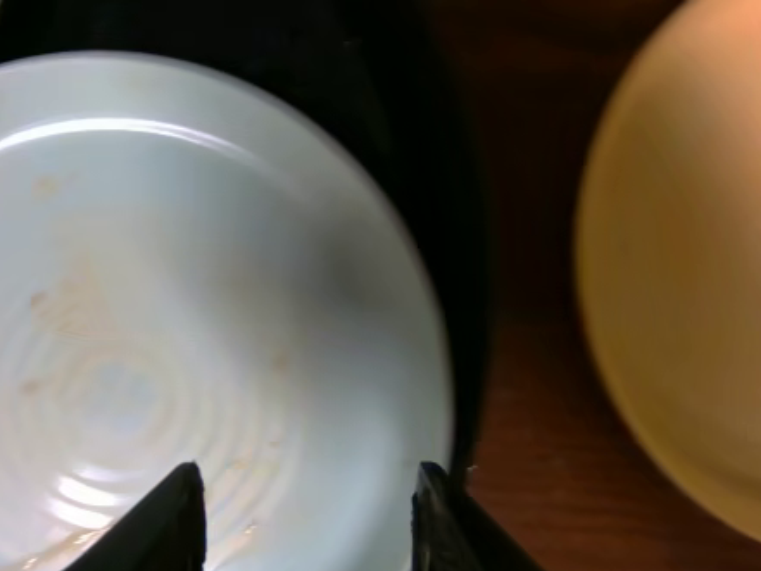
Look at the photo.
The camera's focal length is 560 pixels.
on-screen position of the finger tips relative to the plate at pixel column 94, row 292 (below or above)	below
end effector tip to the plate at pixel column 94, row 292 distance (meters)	0.103
